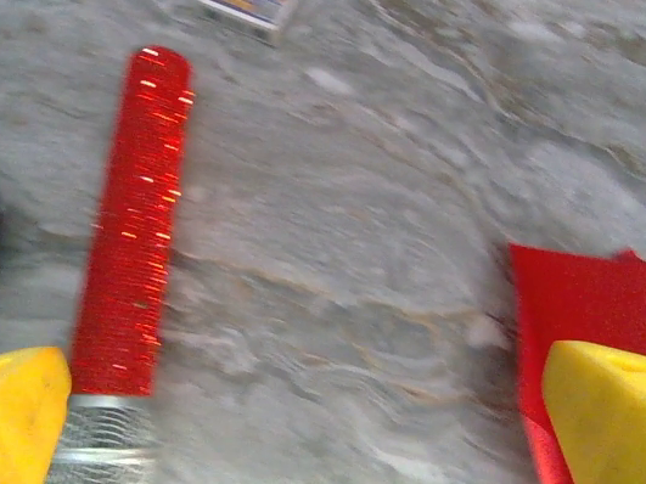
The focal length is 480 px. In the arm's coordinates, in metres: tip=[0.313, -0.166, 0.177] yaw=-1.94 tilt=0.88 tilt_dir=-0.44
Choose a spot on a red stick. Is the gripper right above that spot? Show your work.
Red stick: pixel (139, 229)
Going straight down, the gripper lands at: (277, 397)
Offset right in the image ~ -0.071 m
Offset up in the image ~ 0.075 m
Image right, in the arm's axes = (cos(yaw), sin(yaw)) = (cos(-1.94), sin(-1.94)) = (-0.361, -0.933)
Image up, in the arm's axes = (-sin(yaw), cos(yaw)) = (0.933, -0.361)
Move = offset right * image right + offset up * image up = -0.071 * (-0.361, -0.933) + 0.075 * (0.933, -0.361) = (0.096, 0.039) m
New position = tip + move = (0.313, -0.166) + (0.096, 0.039) = (0.409, -0.127) m
Length of the move = sqrt(0.096**2 + 0.039**2) = 0.104 m
Lined up (within 0.02 m)? 0.104 >= 0.02, so no
